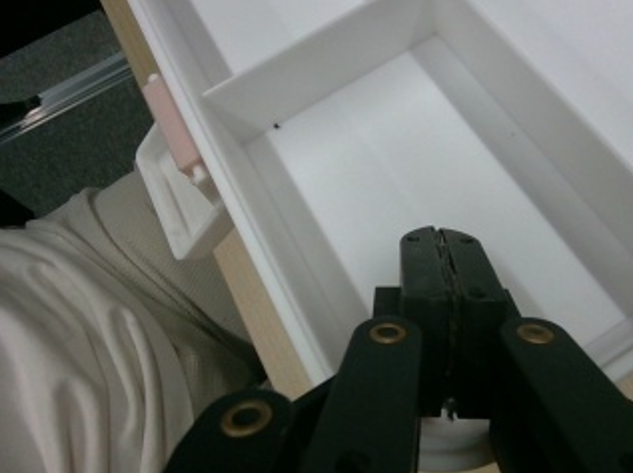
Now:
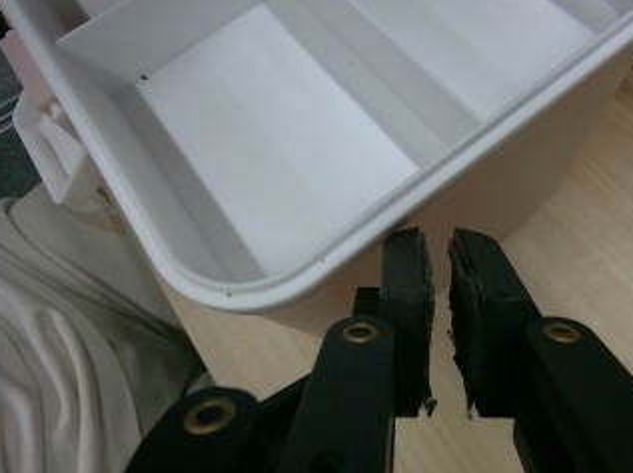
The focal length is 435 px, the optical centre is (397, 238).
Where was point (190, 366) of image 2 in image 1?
[248, 376]
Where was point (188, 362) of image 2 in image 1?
[246, 372]
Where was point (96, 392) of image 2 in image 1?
[160, 400]
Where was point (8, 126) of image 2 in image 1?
[87, 100]
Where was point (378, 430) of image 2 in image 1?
on the gripper
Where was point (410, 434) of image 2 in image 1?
out of view
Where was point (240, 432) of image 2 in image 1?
on the gripper
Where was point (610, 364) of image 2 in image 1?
on the gripper
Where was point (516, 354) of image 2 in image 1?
on the gripper
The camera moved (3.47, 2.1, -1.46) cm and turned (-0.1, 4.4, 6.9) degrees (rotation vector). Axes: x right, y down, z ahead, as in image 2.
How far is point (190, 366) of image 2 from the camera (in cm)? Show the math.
Match in image 1: (248, 376)
Lens distortion: small
With the camera's turn undone = (248, 376) rotated by (0.1, -4.4, -6.9) degrees = (228, 398)
Disparity in x = 228 - 190 = 38 px
Pixels from centre = 228 - 397 = -169 px
Depth = (focal length * move right - pixels from centre * move ahead) / disparity = (435 * 3.47 - (-169) * (-1.46)) / 38 = (1509.45 - 246.74) / 38 = 1262.71 / 38 = 33.2 cm
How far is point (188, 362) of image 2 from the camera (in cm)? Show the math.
Match in image 1: (246, 372)
Lens distortion: small
With the camera's turn undone = (246, 372) rotated by (0.1, -4.4, -6.9) degrees = (226, 395)
Disparity in x = 226 - 188 = 38 px
Pixels from centre = 226 - 397 = -171 px
Depth = (focal length * move right - pixels from centre * move ahead) / disparity = (435 * 3.47 - (-171) * (-1.46)) / 38 = (1509.45 - 249.66) / 38 = 1259.79 / 38 = 33.2 cm
